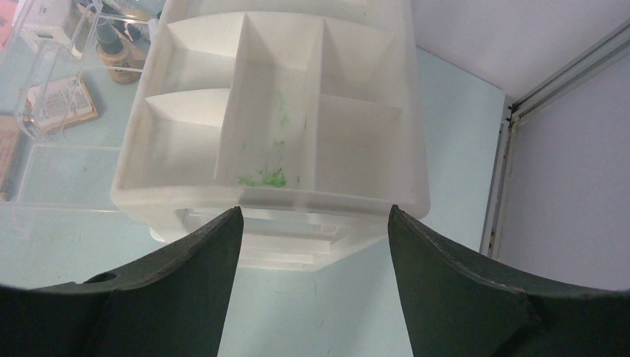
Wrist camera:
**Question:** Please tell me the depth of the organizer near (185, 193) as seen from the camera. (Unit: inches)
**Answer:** 6.2 inches

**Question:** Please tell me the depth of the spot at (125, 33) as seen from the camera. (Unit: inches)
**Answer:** 17.9 inches

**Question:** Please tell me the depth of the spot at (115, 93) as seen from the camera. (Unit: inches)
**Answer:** 16.9 inches

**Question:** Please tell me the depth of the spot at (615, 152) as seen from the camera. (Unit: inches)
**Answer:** 16.2 inches

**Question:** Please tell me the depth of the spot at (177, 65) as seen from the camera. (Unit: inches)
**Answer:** 8.8 inches

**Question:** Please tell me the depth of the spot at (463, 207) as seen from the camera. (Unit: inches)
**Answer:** 19.3 inches

